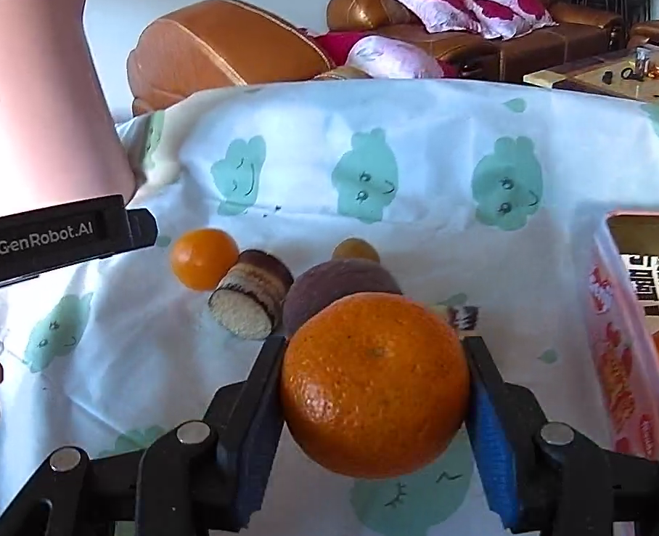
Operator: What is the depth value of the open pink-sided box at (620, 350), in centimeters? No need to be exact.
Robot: 14 cm
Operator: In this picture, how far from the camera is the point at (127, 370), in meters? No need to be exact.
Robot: 0.21 m
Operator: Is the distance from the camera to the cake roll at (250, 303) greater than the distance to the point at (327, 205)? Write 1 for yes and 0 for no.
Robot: 0
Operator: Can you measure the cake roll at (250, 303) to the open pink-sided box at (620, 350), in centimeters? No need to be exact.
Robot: 16 cm
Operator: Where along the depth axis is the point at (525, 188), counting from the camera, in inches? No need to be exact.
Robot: 10 in
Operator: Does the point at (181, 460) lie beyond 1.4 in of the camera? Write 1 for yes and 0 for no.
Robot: 1
